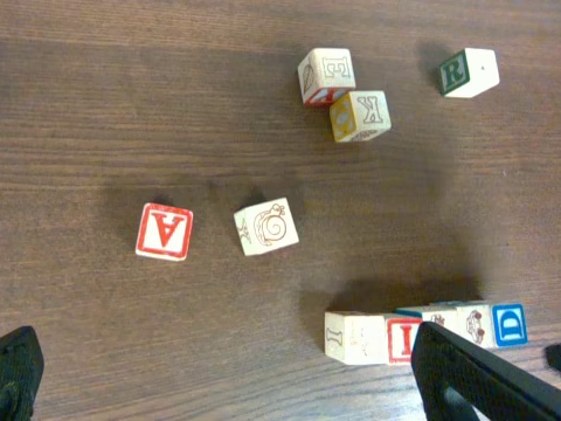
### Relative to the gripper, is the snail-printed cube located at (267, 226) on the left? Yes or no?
No

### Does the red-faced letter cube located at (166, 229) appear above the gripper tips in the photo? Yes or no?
Yes

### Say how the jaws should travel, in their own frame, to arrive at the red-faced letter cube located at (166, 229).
Left 3.7 cm, down 3.8 cm, forward 12.9 cm

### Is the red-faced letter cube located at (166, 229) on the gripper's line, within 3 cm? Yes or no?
No

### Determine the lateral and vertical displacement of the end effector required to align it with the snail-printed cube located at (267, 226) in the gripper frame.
Right 2.5 cm, down 4.4 cm

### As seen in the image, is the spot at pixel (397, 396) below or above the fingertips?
Below

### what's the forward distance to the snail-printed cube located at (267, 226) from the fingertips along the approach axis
14.4 cm

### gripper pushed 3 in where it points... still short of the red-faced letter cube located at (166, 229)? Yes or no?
Yes

